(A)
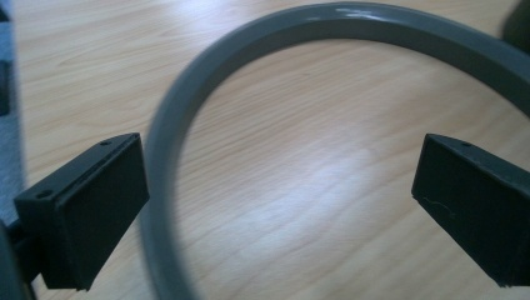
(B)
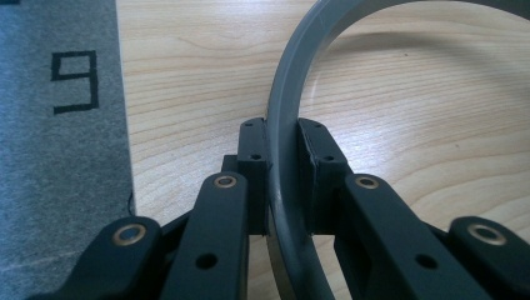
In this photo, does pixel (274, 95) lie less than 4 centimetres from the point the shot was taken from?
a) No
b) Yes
a
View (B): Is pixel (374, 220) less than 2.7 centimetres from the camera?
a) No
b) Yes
a
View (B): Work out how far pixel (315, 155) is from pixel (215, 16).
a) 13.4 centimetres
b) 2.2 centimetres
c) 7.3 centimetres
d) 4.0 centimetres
a
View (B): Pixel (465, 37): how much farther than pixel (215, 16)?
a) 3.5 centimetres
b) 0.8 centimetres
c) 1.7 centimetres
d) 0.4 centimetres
a
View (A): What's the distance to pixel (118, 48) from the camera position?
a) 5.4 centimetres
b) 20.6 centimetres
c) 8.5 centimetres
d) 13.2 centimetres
b
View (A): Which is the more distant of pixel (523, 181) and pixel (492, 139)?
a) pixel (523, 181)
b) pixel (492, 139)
b
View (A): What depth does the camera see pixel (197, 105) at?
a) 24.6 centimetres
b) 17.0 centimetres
b
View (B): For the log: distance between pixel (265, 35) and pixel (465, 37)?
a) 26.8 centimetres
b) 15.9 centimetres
b
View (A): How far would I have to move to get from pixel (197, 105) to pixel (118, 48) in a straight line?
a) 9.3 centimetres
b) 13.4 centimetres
a
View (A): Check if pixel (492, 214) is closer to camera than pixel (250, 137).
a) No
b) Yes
b
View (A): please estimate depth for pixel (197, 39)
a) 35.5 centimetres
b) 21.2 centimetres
b
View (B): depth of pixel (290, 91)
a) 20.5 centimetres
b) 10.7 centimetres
b
